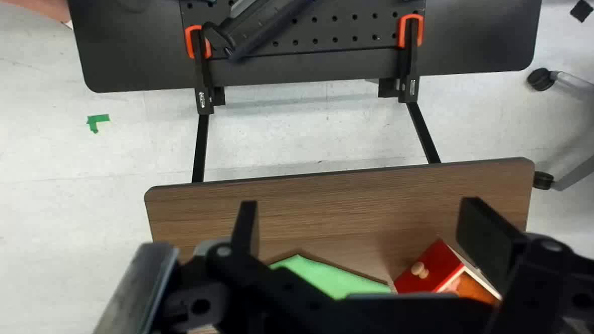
Question: 2.1 m: is point column 86, row 164 farther than that from the camera?
Options: Yes | No
Answer: No

Question: i need the depth for the drawer located at column 430, row 267
Options: 0.974 m | 0.616 m | 0.389 m | 1.541 m
Answer: 0.616 m

Question: Depth estimate for point column 533, row 319, please.
Options: 0.144 m | 0.077 m | 0.272 m
Answer: 0.077 m

Question: What is the distance between the camera and the black bench located at column 479, row 36?
Options: 0.219 m | 0.793 m | 0.517 m | 0.336 m
Answer: 0.517 m

Question: What's the distance from my viewpoint to point column 368, row 122?
Options: 0.341 m | 2.457 m | 0.659 m | 1.272 m
Answer: 1.272 m

